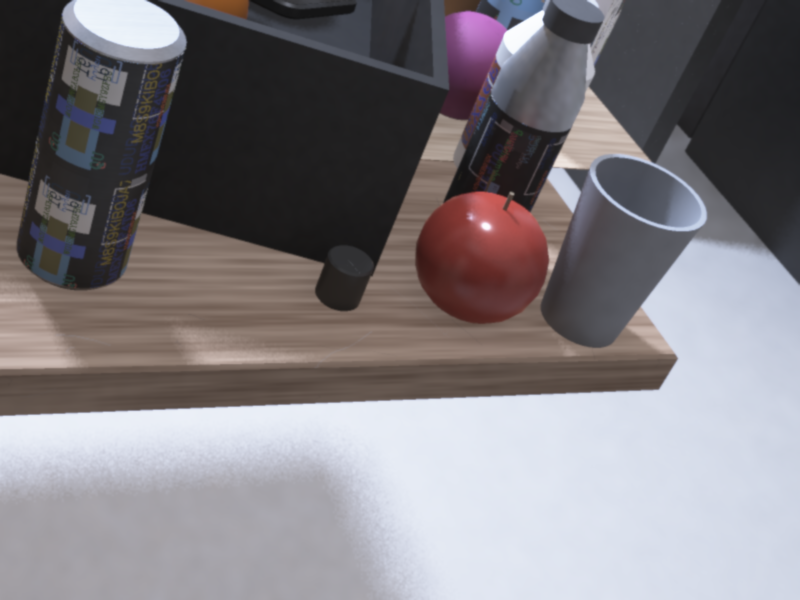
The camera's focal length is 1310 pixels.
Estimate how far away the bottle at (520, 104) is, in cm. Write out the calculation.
Real size ≈ 4.7 cm
Edges: (491, 92), (571, 127)
Size in pixels = sqrt((571 - 491)^2 + (127 - 92)^2) = 87 px
Depth = focal length * real size / size in pixels = 1310 * 4.7 / 87 = 70.8 cm
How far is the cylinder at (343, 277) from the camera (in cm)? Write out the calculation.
Real size ≈ 3.4 cm
Edges: (331, 308), (356, 248)
Size in pixels = sqrt((356 - 331)^2 + (308 - 248)^2) = 65 px
Depth = focal length * real size / size in pixels = 1310 * 3.4 / 65 = 68.5 cm
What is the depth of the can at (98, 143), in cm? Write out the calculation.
Real size ≈ 5.1 cm
Edges: (39, 131), (156, 155)
Size in pixels = sqrt((156 - 39)^2 + (155 - 131)^2) = 119 px
Depth = focal length * real size / size in pixels = 1310 * 5.1 / 119 = 56.1 cm
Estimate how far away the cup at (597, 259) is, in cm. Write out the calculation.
Real size ≈ 10.6 cm
Edges: (549, 324), (665, 169)
Size in pixels = sqrt((665 - 549)^2 + (324 - 169)^2) = 194 px
Depth = focal length * real size / size in pixels = 1310 * 10.6 / 194 = 71.6 cm
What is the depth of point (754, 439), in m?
2.092
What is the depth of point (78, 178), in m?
0.576
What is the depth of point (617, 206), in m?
0.666
